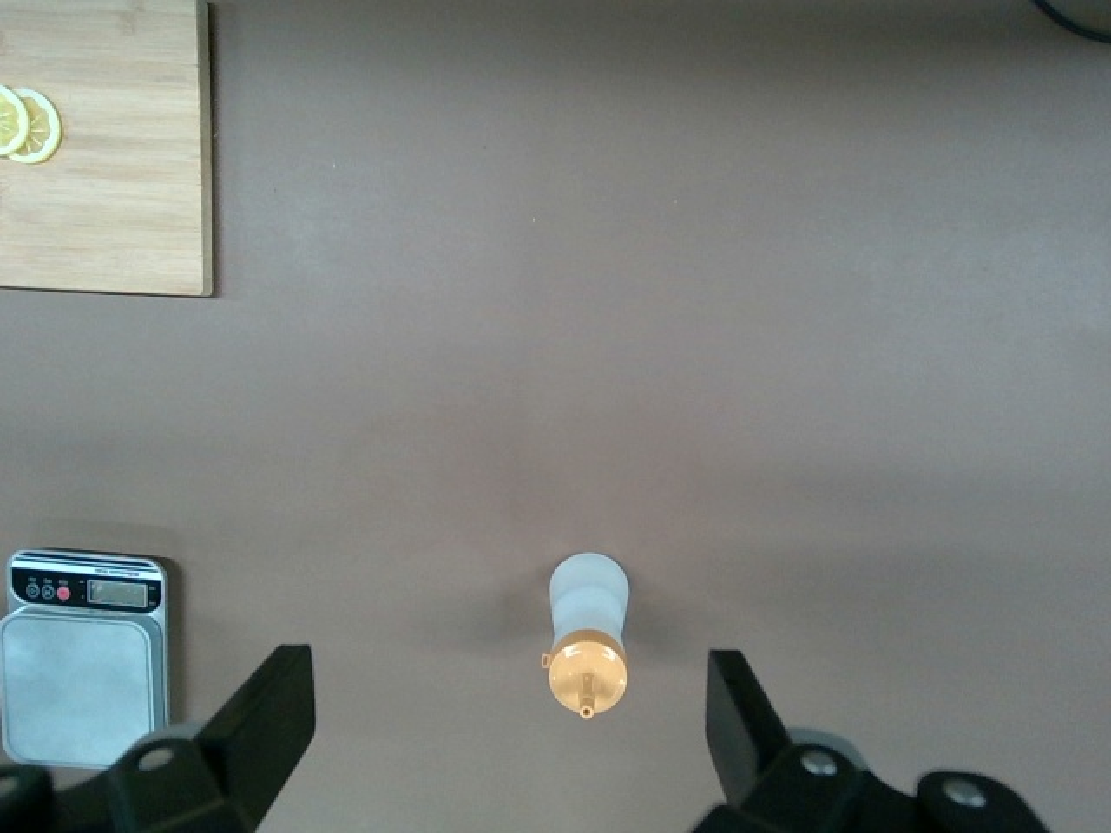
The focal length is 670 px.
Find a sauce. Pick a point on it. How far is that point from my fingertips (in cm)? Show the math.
Where the fingertips would meet: pixel (515, 663), depth ≈ 16.4 cm
Sauce: pixel (587, 634), depth ≈ 46.3 cm
Forward = object depth - fingertip depth = 46.3 - 16.4 = 29.9 cm
Right of the fingertips ≈ 3.0 cm
Down from the fingertips ≈ 8.9 cm
Total distance = √(forward² + right² + down²) = √(29.9² + 3.0² + 8.9²) = 31.3 cm
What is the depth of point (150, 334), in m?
0.59
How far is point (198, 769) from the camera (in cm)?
10.8
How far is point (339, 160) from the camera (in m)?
0.56
